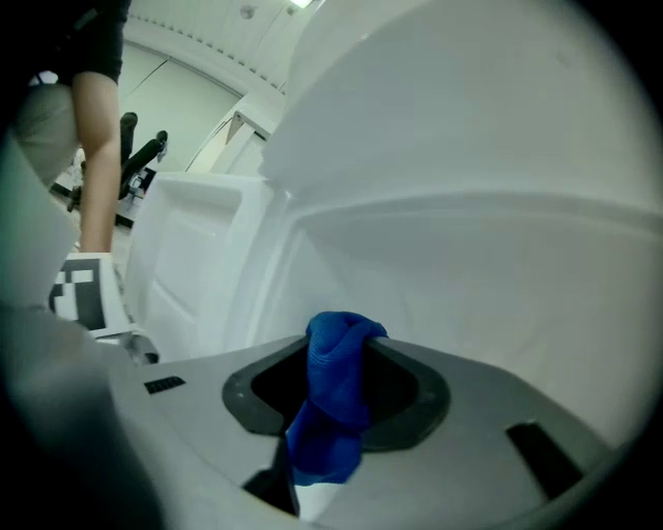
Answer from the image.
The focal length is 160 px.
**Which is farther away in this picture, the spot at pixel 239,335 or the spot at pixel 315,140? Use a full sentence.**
Ranking the spot at pixel 239,335 and the spot at pixel 315,140 by depth, the farther comes out as the spot at pixel 239,335.

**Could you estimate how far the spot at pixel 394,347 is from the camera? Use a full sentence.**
The estimated depth of the spot at pixel 394,347 from the camera is 3.4 inches.

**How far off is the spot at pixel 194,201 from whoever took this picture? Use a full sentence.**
Measured from the camera, the spot at pixel 194,201 is 6.6 inches away.

